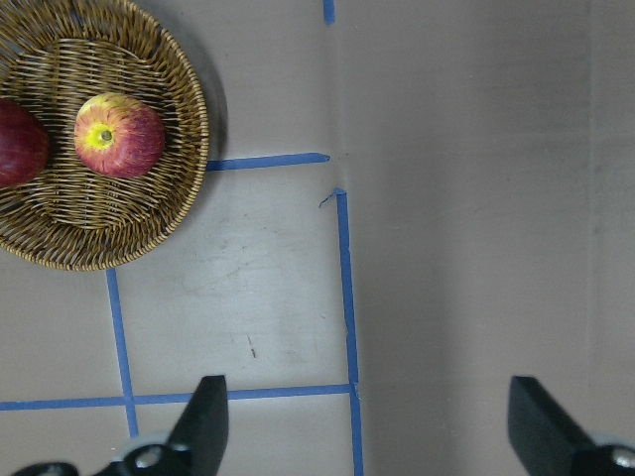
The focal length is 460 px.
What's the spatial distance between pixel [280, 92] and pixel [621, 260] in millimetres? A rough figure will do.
367 millimeters
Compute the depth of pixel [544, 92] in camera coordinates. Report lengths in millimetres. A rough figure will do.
427 millimeters
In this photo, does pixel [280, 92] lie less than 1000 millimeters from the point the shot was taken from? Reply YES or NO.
YES
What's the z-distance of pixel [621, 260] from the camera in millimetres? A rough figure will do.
445 millimeters
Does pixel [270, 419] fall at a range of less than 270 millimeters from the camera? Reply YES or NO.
NO
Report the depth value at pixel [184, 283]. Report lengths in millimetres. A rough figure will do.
457 millimeters
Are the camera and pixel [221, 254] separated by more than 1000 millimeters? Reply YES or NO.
NO
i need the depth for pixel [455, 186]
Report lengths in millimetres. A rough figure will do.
439 millimeters
